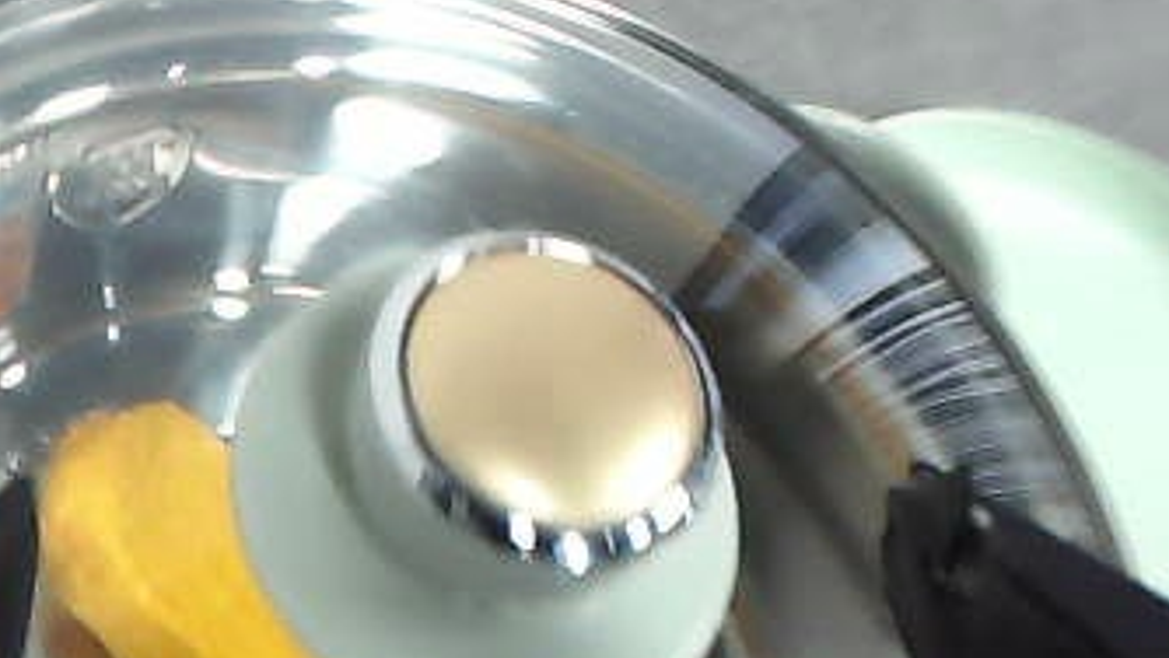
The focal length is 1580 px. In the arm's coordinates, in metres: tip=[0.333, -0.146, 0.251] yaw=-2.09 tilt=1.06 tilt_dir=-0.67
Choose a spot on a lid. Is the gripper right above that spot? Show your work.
Lid: pixel (197, 271)
Going straight down, the gripper lands: below the image
Offset right in the image ~ -0.017 m
Offset up in the image ~ 0.133 m
Image right, in the arm's axes = (cos(yaw), sin(yaw)) = (cos(-2.09), sin(-2.09)) = (-0.496, -0.868)
Image up, in the arm's axes = (-sin(yaw), cos(yaw)) = (0.868, -0.496)
Move = offset right * image right + offset up * image up = -0.017 * (-0.496, -0.868) + 0.133 * (0.868, -0.496) = (0.124, -0.051) m
Goal = tip + move = (0.333, -0.146) + (0.124, -0.051) = (0.457, -0.197) m
Length of the move = sqrt(0.124**2 + (-0.051)**2) = 0.134 m
Lined up (within 0.02 m)? 0.134 >= 0.02, so no
